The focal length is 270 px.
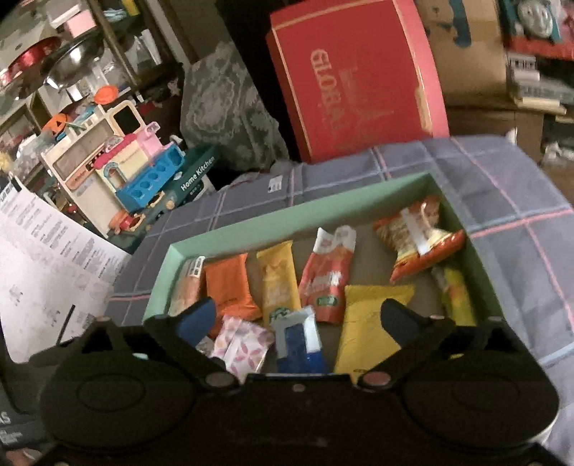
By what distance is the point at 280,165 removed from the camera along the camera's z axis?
3.071 feet

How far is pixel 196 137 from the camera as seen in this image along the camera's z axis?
105.9 cm

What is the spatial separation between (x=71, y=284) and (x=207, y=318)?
2.065ft

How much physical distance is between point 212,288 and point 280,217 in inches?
5.09

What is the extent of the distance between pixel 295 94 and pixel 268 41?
0.515 feet

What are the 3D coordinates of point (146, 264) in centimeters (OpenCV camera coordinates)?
(-31.4, 6.0, 48.8)

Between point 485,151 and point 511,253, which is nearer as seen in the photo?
point 511,253

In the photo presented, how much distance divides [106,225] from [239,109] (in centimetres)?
66.0

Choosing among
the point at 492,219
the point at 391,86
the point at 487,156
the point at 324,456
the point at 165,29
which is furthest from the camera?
the point at 165,29

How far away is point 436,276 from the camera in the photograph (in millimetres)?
242

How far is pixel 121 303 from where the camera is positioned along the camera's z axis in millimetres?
429

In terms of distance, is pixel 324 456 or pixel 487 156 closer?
pixel 324 456

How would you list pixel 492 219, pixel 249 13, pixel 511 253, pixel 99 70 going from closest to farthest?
1. pixel 511 253
2. pixel 492 219
3. pixel 249 13
4. pixel 99 70

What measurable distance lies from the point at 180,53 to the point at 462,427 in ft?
5.111

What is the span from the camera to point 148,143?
865 mm

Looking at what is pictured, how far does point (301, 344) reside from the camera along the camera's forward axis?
23.5 cm

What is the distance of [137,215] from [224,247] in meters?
0.598

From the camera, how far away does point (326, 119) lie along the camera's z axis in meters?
0.539

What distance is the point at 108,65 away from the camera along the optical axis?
780 mm

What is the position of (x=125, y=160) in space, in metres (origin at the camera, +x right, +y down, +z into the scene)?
(-0.620, -0.271, 0.787)

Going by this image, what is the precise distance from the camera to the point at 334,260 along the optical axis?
0.298m

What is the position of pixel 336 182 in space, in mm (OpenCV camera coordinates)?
(65, -89, 435)
